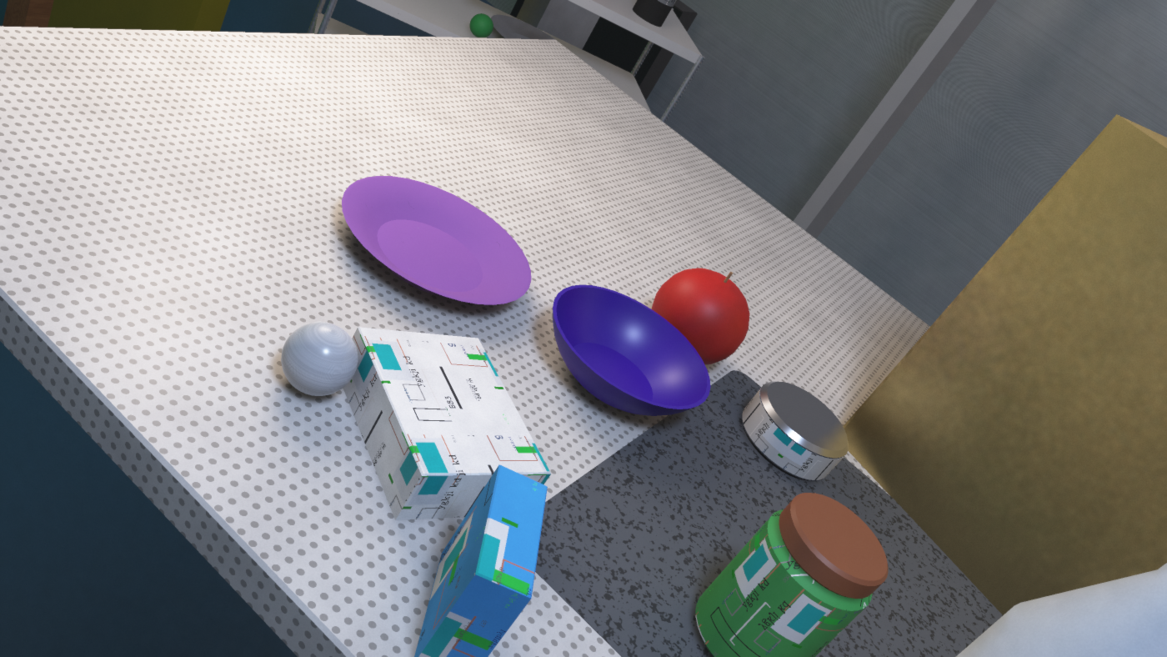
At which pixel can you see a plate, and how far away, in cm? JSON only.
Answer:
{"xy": [436, 240], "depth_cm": 76.5}

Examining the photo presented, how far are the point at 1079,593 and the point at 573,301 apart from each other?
0.443m

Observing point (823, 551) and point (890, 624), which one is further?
point (890, 624)

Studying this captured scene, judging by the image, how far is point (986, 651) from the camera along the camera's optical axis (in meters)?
0.381

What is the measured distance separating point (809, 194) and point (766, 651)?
3.189 m

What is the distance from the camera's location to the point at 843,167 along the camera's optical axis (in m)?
2.287

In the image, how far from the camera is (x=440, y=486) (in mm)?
517

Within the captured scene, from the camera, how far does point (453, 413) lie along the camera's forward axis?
55.4cm

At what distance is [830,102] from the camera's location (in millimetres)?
3458

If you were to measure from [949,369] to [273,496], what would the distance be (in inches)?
21.35

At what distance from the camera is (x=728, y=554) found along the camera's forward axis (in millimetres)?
646

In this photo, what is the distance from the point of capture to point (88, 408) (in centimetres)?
49.4

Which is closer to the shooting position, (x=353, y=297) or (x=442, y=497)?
(x=442, y=497)

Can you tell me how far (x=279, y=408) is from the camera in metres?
0.543

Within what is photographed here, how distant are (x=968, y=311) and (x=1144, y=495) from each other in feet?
0.597

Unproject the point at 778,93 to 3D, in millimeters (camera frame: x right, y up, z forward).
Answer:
(716, 859, 3545)

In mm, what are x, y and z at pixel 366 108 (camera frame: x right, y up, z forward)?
(-201, 203, 895)

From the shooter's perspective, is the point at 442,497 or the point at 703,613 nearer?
the point at 442,497
